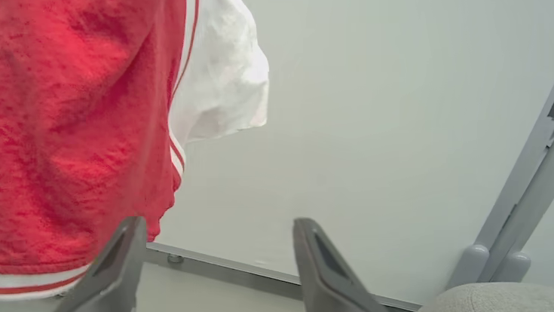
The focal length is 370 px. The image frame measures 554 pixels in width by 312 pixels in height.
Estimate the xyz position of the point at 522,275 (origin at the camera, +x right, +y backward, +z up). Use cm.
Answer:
(42.5, -70.0, -21.1)

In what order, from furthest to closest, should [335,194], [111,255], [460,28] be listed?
[335,194]
[460,28]
[111,255]

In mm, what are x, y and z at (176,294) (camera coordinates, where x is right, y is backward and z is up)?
(-213, -749, -299)

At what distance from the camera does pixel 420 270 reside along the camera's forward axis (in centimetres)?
73.3

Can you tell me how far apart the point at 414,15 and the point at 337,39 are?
0.108 metres

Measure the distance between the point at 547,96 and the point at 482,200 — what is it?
7.03 inches

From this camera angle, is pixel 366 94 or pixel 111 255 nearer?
pixel 111 255

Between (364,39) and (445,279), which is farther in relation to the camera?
(445,279)

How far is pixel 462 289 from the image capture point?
44.3 centimetres

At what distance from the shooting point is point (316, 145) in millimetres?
666

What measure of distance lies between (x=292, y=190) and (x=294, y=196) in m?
0.013

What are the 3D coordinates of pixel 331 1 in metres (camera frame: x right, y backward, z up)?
(0.076, -0.588, 0.225)

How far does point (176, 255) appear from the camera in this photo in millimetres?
861

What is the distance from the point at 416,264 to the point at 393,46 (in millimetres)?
398

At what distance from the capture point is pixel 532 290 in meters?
0.420

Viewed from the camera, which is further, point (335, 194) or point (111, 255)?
point (335, 194)

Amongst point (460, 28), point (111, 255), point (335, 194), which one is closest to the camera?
point (111, 255)

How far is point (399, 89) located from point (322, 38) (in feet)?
0.469

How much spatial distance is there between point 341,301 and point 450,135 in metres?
0.621

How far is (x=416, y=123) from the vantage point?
2.105 feet

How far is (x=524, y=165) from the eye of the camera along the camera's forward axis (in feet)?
2.138

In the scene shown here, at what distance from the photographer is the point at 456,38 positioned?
0.596m

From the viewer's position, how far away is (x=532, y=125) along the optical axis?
0.630 metres
